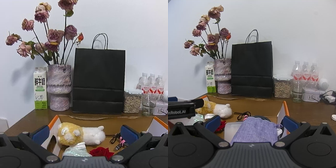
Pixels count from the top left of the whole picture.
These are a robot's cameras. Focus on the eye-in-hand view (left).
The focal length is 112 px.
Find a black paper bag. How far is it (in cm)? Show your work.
Position in the image: (99, 81)
Edge pixels: (73, 72), (124, 74)
Size in the image = √((124 − 73)² + (74 − 72)²) = 51 px
Physical size ≈ 25.2 cm
Distance = focal length × physical size / size in the image = 112 × 25.2 / 51 = 55.3 cm
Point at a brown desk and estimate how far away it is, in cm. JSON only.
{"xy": [26, 123], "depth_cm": 41.3}
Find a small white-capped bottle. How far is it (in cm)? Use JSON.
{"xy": [78, 149], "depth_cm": 20.4}
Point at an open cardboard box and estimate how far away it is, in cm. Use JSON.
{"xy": [105, 120], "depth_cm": 34.1}
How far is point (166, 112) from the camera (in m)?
0.528
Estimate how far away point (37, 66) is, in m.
0.650
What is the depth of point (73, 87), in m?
0.557
